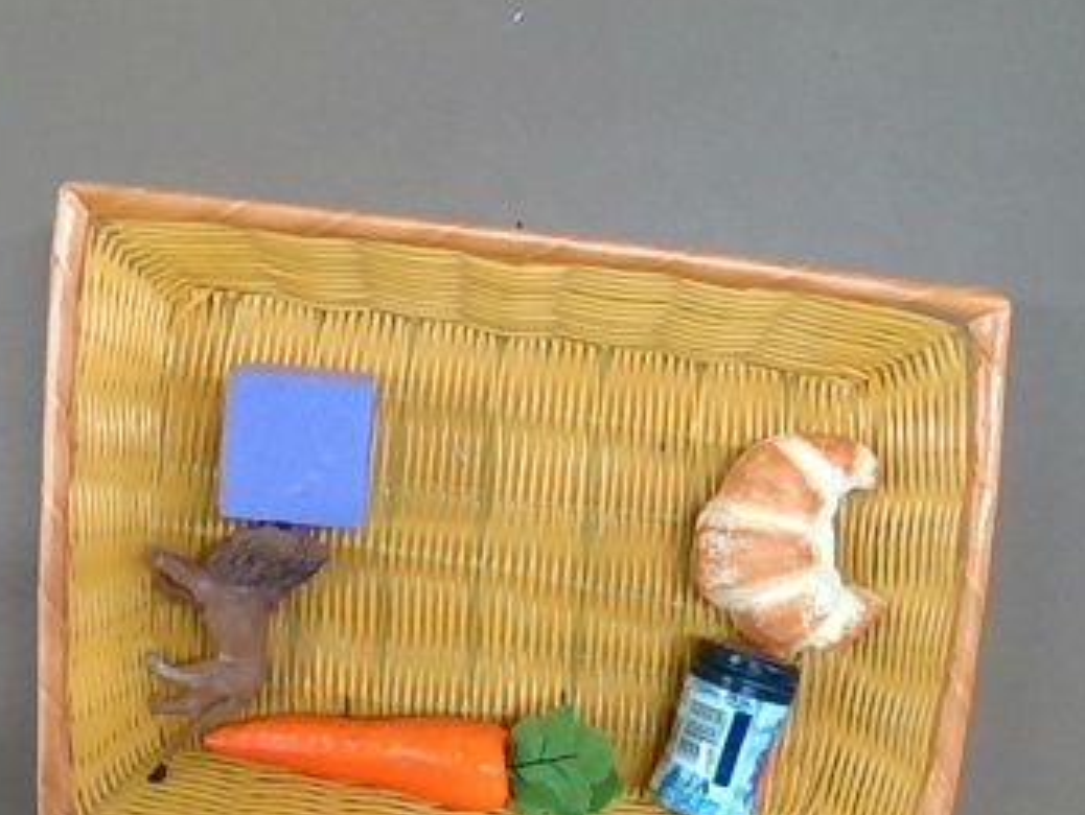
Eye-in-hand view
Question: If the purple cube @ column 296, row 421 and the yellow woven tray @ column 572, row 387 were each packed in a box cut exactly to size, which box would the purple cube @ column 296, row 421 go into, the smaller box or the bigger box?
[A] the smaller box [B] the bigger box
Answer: A

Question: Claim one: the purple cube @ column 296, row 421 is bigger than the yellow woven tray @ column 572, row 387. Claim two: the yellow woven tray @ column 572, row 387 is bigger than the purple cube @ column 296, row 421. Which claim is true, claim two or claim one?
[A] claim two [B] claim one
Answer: A

